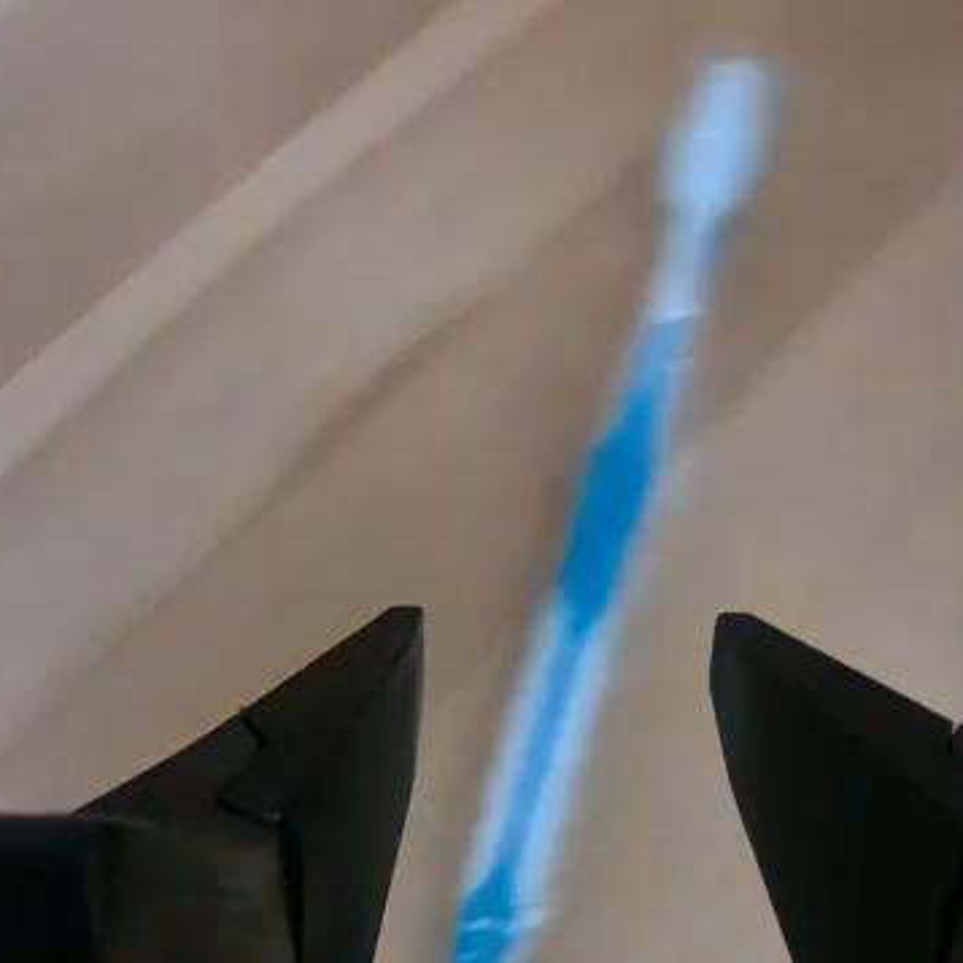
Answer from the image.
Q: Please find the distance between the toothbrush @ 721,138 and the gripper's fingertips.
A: 12.2 cm
